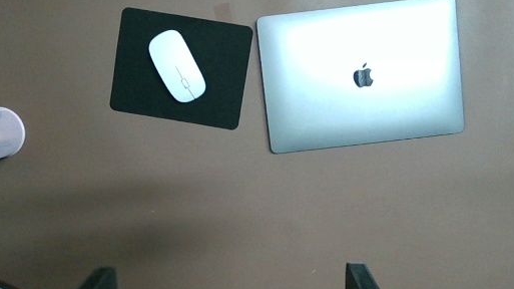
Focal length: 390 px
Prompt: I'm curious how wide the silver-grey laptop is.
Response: 20.7 cm

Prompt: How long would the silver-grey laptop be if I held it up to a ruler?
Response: 30.3 cm

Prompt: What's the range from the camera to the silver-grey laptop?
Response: 59.6 cm

